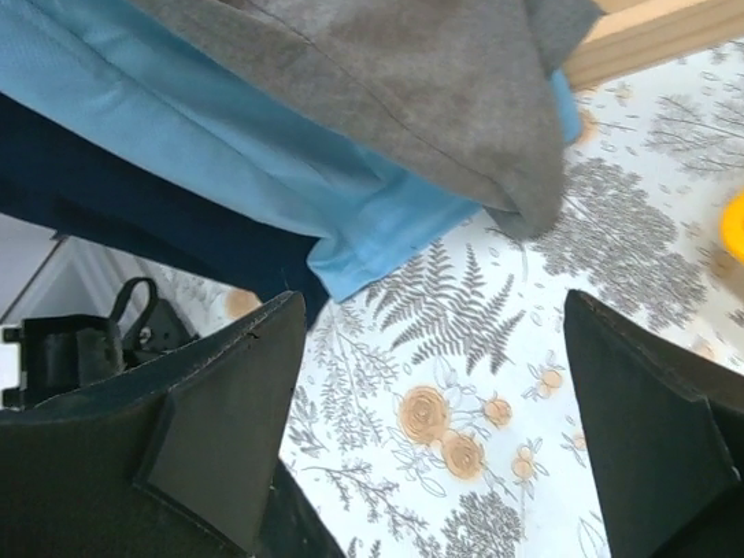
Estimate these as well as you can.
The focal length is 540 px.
Checking alignment with the grey fabric at pixel (408, 23): does the arm go left or right?
Answer:
Left for the grey fabric at pixel (408, 23).
find the forward offset of the grey fabric at pixel (408, 23) from the fingertips along the gripper's pointing direction
Answer:
Around 17.5 centimetres forward.
